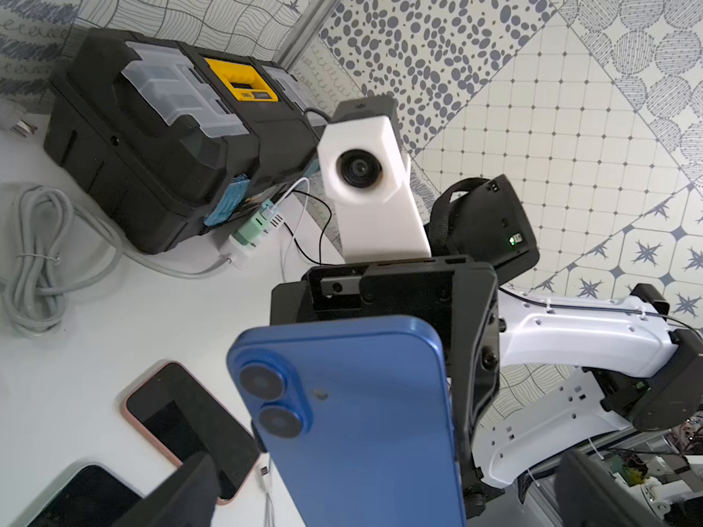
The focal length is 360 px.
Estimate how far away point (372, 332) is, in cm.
10.8
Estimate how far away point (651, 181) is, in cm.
64.3
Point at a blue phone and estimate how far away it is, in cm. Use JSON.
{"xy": [341, 385], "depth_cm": 11.8}
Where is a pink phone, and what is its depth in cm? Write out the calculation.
Position in the image: (151, 410)
Endpoints: (144, 382), (244, 481)
Size in pixels = √((244 - 144)² + (481 - 382)²) = 141 px
Actual size ≈ 14.8 cm
Depth = focal length · actual size / size in pixels = 360 · 14.8 / 141 = 37.8 cm
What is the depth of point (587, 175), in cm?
67.4
